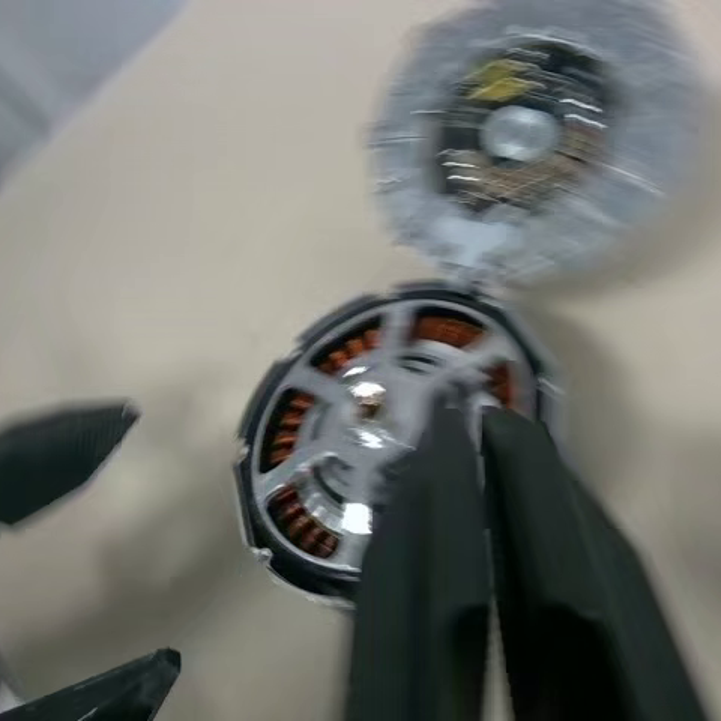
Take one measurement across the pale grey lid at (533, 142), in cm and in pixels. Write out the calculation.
True size: about 8.9 cm
Endpoints: (370, 142), (693, 142)
Size in the image = 693 - 370 = 323 px
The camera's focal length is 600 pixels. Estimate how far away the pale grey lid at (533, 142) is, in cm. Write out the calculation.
Distance = focal length * true size / size in the image = 600 * 8.9 / 323 = 16.5 cm
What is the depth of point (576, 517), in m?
0.069
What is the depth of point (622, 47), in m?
0.154
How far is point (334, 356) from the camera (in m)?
0.172
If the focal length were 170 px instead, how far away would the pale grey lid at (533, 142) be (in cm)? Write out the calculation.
Distance = focal length * true size / size in the image = 170 * 8.9 / 323 = 4.7 cm
